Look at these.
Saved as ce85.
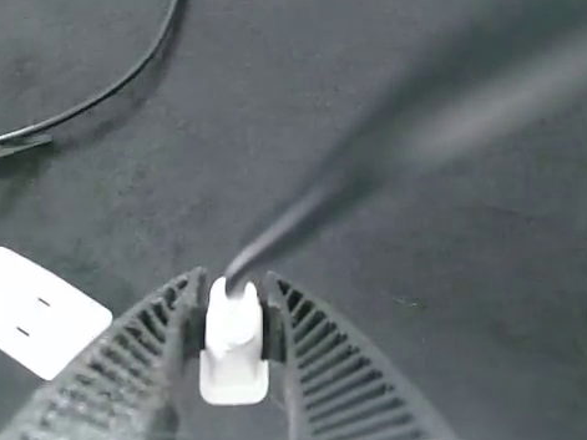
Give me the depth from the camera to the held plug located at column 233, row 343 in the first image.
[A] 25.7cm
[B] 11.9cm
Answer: [B]
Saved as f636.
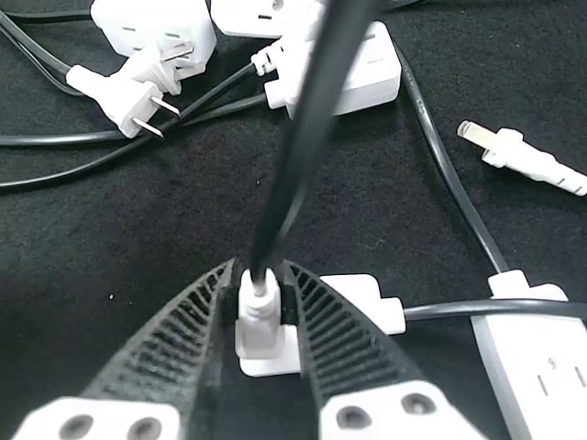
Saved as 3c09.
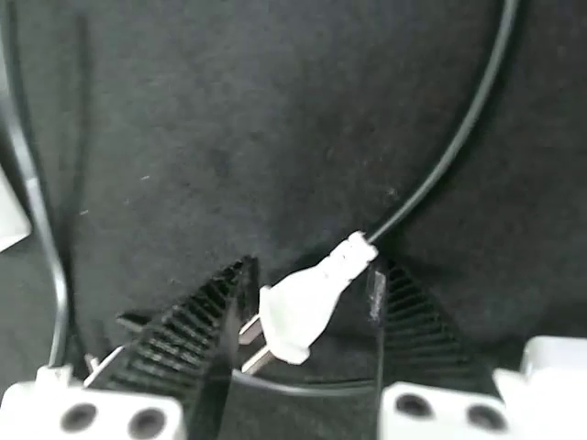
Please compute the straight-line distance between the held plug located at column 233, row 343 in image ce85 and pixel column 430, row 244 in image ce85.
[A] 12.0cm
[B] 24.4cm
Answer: [A]
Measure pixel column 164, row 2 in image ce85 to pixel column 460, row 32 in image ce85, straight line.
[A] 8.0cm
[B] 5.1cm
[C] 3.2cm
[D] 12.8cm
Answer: [D]
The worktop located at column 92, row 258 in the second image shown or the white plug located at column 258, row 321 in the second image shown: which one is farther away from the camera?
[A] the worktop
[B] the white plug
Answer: [A]
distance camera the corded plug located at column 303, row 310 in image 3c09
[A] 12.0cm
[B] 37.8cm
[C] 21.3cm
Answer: [A]
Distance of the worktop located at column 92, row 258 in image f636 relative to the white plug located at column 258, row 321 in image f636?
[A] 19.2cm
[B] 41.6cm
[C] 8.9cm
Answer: [C]
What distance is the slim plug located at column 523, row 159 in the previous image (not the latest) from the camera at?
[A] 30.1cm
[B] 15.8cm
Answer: [B]
